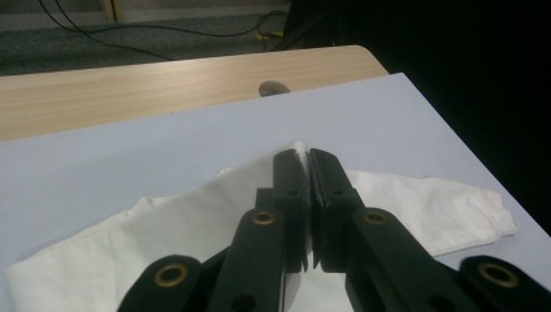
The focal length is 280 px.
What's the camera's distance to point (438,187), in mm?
Roughly 367 mm.
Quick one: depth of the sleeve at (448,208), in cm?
Roughly 35.5 cm.
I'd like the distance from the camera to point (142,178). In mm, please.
Roughly 259 mm.
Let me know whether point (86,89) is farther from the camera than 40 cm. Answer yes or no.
No.
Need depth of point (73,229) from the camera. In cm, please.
Roughly 22.2 cm.
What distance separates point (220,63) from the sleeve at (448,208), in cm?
Roughly 36.4 cm.
